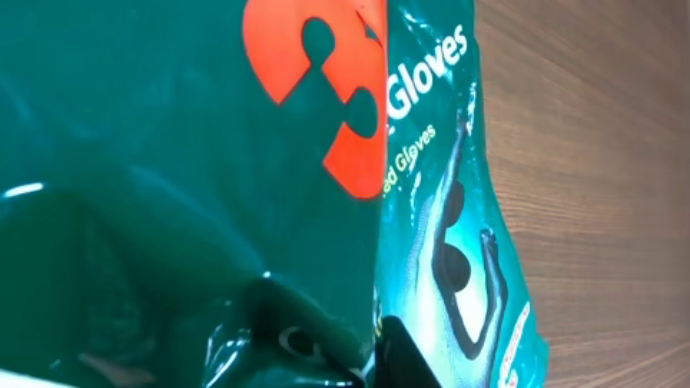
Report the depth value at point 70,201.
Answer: Around 16.0 cm
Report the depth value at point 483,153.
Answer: Around 30.0 cm
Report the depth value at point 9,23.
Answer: Around 15.6 cm
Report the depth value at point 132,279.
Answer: Around 16.1 cm
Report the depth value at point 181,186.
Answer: Around 17.8 cm
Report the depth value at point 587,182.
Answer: Around 39.4 cm
